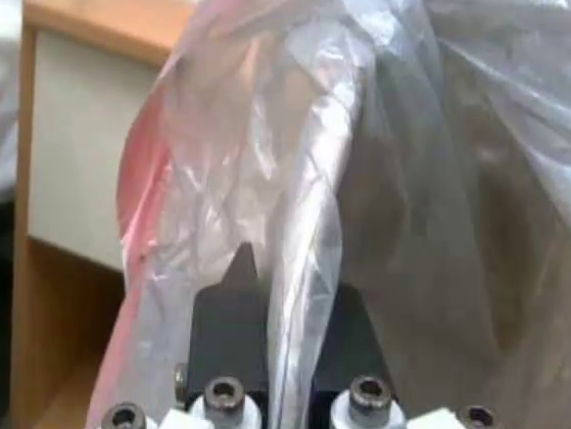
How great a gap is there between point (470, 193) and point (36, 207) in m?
0.401

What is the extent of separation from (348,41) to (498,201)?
0.221 feet

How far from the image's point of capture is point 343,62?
0.124 m

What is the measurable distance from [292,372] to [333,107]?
0.155 feet

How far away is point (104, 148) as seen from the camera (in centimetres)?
42.0

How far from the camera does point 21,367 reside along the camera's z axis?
19.50 inches

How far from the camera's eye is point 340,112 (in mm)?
119

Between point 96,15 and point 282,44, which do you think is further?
point 96,15

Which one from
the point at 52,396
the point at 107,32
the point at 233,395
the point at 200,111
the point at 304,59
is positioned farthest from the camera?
the point at 52,396

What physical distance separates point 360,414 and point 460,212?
0.085 metres

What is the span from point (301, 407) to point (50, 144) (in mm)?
395

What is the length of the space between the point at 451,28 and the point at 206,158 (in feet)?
0.231

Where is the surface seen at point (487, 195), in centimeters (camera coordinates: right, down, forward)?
(6.1, -0.4, 16.1)

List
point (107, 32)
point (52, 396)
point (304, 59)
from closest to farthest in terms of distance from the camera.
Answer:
point (304, 59)
point (107, 32)
point (52, 396)

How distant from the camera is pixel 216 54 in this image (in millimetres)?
146

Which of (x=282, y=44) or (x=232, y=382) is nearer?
(x=232, y=382)

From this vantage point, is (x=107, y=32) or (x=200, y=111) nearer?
(x=200, y=111)

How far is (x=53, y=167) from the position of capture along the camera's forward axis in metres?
0.429

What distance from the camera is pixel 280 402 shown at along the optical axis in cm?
9.9

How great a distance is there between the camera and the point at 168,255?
0.501 ft

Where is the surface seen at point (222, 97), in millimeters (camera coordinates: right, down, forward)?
(-19, -25, 145)

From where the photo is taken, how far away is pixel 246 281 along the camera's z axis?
0.125 m

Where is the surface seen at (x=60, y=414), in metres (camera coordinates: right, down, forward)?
(-0.281, 0.187, 0.584)
